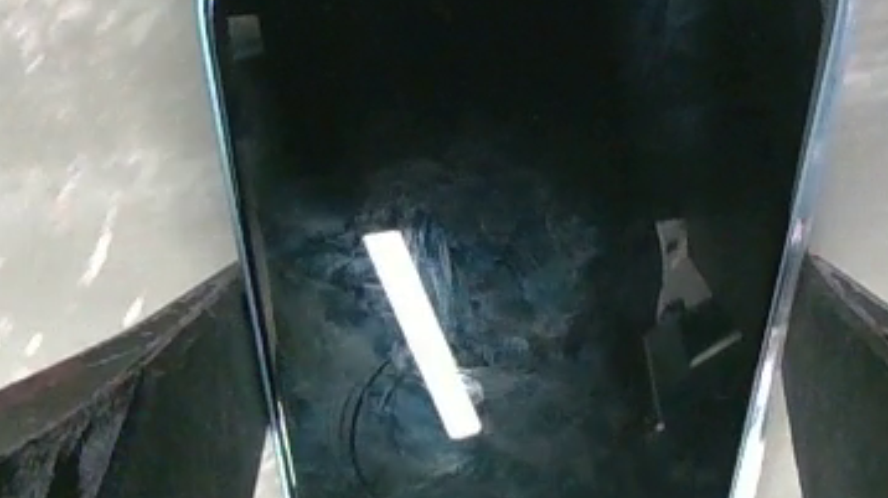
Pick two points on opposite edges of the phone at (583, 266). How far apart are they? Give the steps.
Physical span ≈ 7.4 cm
Edge pixels: (241, 253), (794, 275)
Span in pixels = √((794 - 241)² + (275 - 253)²) = 553 px
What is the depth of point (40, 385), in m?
0.094
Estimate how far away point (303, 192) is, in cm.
12.2
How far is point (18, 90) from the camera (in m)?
0.136
